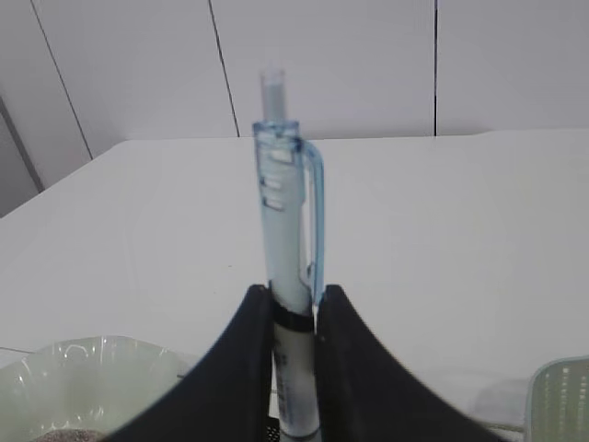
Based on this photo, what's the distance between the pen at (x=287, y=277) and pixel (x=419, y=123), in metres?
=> 0.762
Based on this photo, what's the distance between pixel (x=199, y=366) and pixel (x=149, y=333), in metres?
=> 0.428
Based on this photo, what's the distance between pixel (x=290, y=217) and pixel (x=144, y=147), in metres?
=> 0.951
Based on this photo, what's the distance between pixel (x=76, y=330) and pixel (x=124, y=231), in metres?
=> 0.204
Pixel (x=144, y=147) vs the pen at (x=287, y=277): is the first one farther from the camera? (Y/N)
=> Y.
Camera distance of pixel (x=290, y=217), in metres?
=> 0.107
